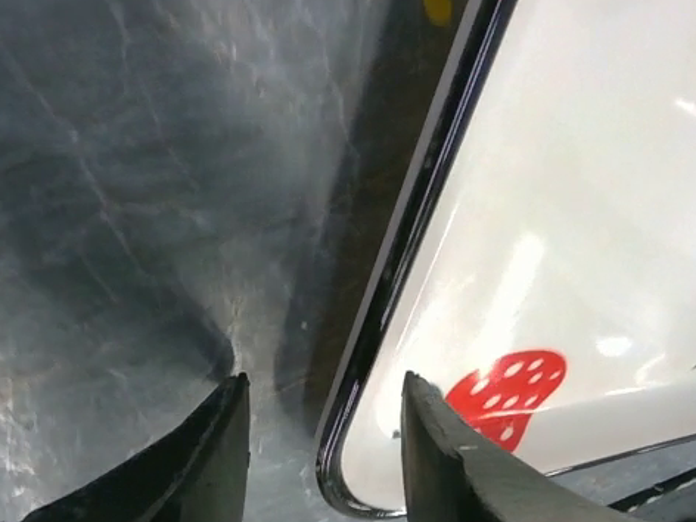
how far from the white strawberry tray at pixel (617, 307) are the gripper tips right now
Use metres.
0.110m

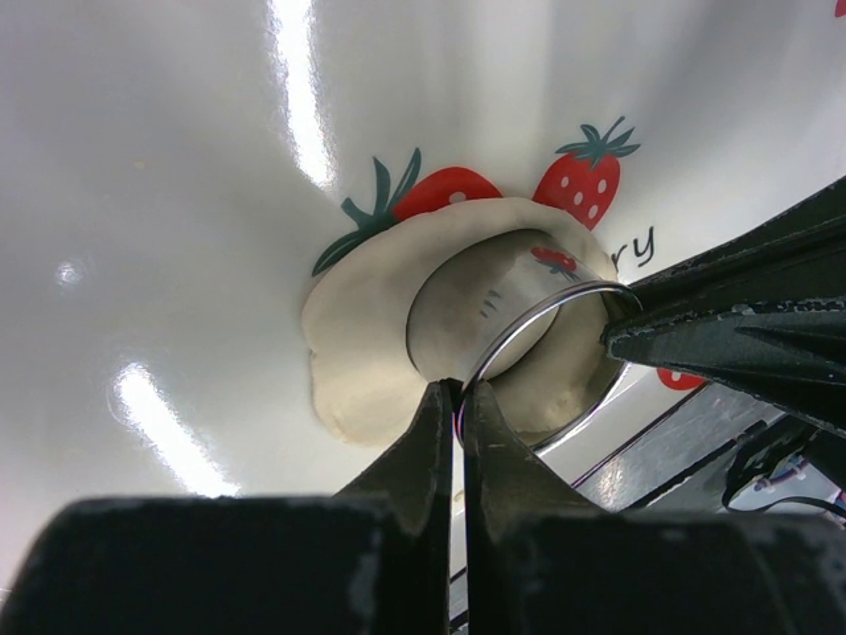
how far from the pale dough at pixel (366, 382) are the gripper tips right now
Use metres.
0.030m

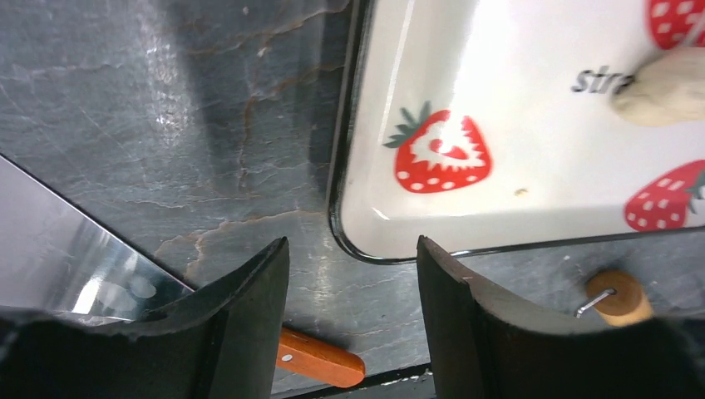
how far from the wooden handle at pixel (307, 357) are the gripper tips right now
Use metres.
0.121m

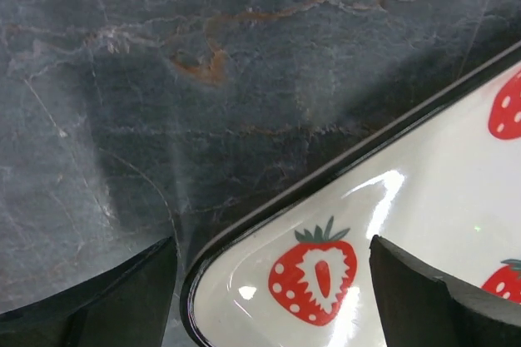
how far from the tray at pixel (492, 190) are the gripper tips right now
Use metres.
0.120m

